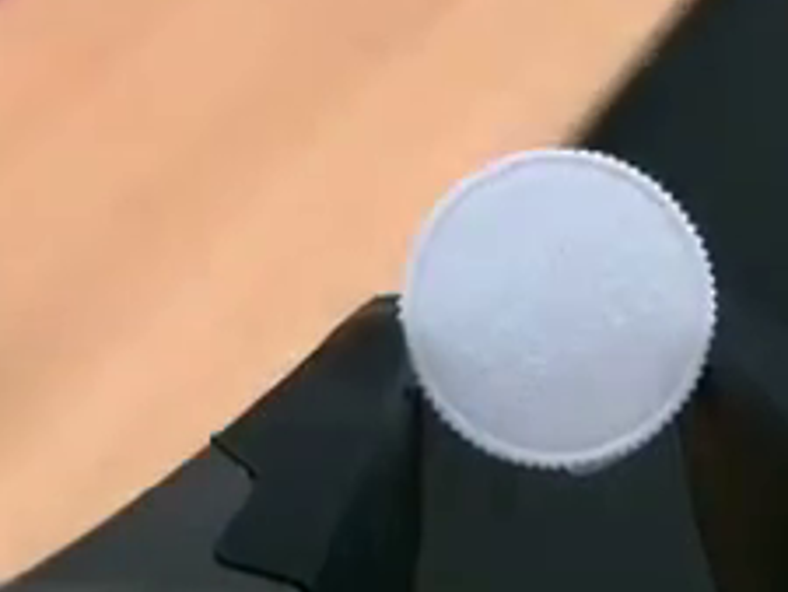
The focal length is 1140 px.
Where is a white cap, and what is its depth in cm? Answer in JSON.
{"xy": [558, 310], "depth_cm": 9.7}
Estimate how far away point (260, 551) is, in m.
0.059
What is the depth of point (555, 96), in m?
0.307
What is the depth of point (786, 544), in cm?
7.8
